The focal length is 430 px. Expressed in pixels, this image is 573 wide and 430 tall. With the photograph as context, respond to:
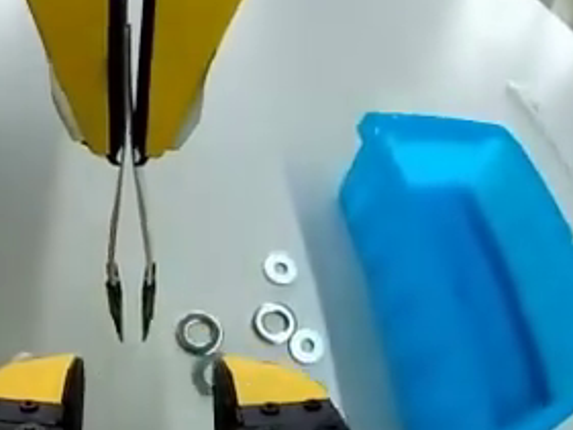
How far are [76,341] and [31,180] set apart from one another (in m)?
0.09

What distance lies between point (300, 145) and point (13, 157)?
166mm

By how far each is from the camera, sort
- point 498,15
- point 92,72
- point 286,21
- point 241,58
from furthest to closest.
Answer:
point 498,15
point 286,21
point 241,58
point 92,72

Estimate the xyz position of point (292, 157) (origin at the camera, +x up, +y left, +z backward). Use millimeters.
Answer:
(33, -4, -252)

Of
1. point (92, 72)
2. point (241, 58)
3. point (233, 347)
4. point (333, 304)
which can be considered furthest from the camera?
point (241, 58)

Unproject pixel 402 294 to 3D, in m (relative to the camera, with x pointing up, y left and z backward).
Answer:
(-0.035, -0.053, -0.185)

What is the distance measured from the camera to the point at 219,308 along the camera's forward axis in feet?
0.59

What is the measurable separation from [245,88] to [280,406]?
0.23 m

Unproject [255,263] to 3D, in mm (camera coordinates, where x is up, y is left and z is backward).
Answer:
(-23, 14, -201)

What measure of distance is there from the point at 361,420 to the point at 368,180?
4.34 inches

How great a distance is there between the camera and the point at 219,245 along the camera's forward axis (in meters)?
0.20

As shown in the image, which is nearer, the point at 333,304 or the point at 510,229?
the point at 333,304

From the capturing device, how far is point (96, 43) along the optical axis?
6.9 cm

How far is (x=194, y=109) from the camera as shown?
8.0cm

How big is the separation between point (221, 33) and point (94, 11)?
0.03 metres

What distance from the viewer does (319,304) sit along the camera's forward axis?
19.8cm

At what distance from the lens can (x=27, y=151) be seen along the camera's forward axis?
197 mm

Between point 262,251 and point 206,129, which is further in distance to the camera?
point 206,129

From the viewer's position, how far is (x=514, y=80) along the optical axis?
446 mm

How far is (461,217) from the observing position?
26.4 centimetres

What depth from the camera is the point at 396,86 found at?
0.34 metres

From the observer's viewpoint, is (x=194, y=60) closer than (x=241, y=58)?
Yes

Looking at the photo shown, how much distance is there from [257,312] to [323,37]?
267mm
